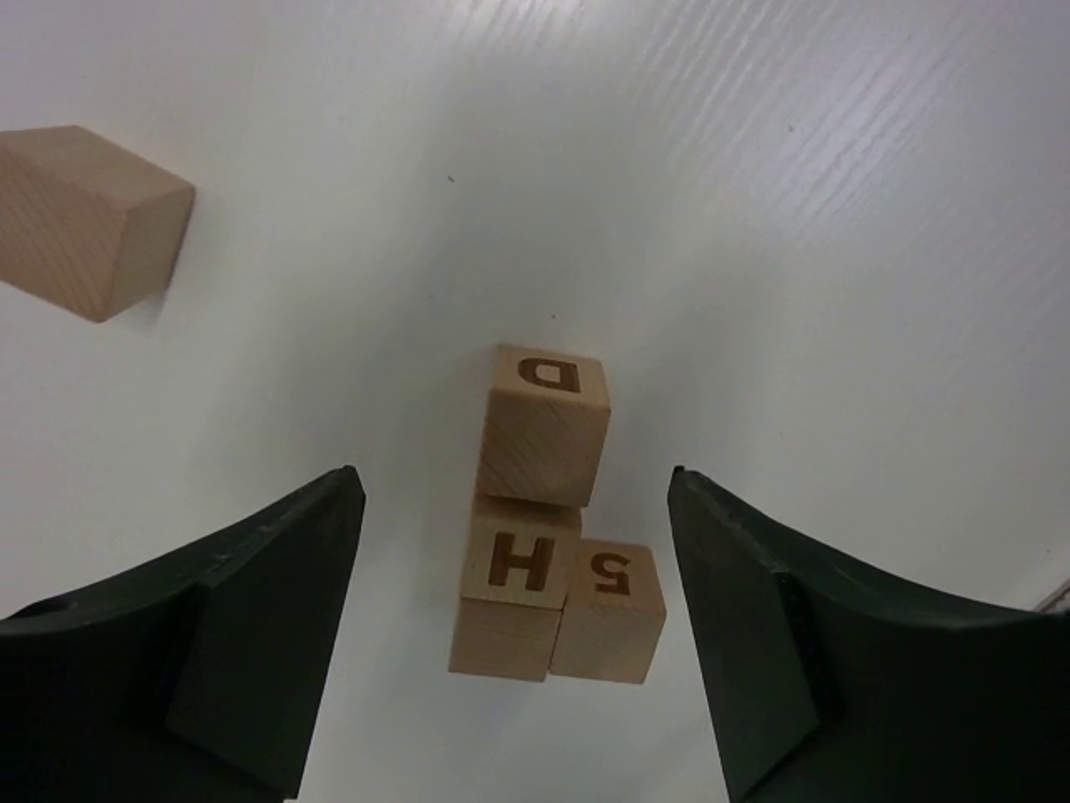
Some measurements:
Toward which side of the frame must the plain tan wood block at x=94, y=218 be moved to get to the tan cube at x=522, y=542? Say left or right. right
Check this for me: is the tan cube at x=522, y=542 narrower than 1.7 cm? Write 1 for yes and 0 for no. 0
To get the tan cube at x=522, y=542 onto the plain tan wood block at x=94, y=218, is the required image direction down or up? up
